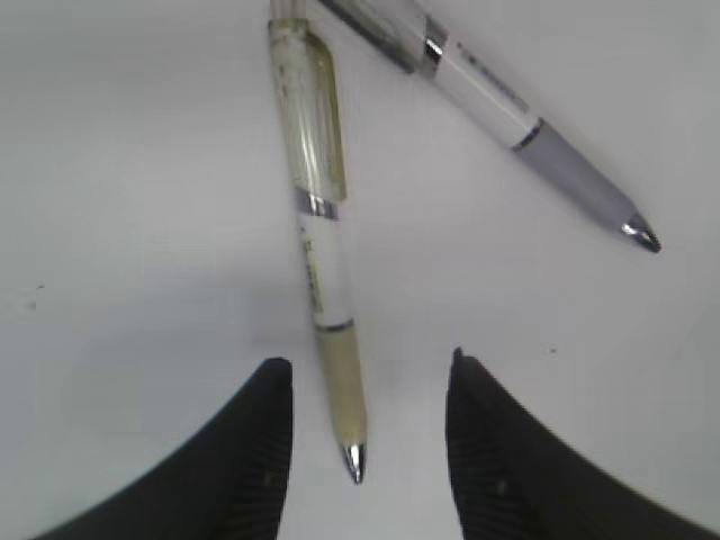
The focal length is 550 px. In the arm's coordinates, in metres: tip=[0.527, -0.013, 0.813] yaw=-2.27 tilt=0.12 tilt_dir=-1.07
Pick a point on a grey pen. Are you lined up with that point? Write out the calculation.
Grey pen: pixel (506, 113)
Going straight down, the gripper lands at: (361, 313)
Offset right in the picture ~ 0.039 m
Offset up in the picture ~ 0.060 m
Picture right, in the arm's axes = (cos(yaw), sin(yaw)) = (cos(-2.27), sin(-2.27)) = (-0.644, -0.765)
Picture up, in the arm's axes = (-sin(yaw), cos(yaw)) = (0.765, -0.644)
Move = offset right * picture right + offset up * picture up = 0.039 * (-0.644, -0.765) + 0.060 * (0.765, -0.644) = (0.021, -0.068) m
Target = tip + move = (0.527, -0.013) + (0.021, -0.068) = (0.548, -0.081) m
Distance to move = sqrt(0.021**2 + (-0.068)**2) = 0.071 m
Lined up (within 0.02 m)? 0.071 >= 0.02, so no
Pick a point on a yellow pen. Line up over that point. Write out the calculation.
Yellow pen: pixel (321, 253)
Going straight down, the gripper lands at: (361, 313)
Offset right in the picture ~ -0.012 m
Offset up in the picture ~ 0.021 m
Picture right, in the arm's axes = (cos(yaw), sin(yaw)) = (cos(-2.27), sin(-2.27)) = (-0.644, -0.765)
Picture up, in the arm's axes = (-sin(yaw), cos(yaw)) = (0.765, -0.644)
Move = offset right * picture right + offset up * picture up = -0.012 * (-0.644, -0.765) + 0.021 * (0.765, -0.644) = (0.024, -0.004) m
Target = tip + move = (0.527, -0.013) + (0.024, -0.004) = (0.551, -0.017) m
Distance to move = sqrt(0.024**2 + (-0.004)**2) = 0.024 m
Already lined up (within 0.02 m)? 0.024 >= 0.02, so no
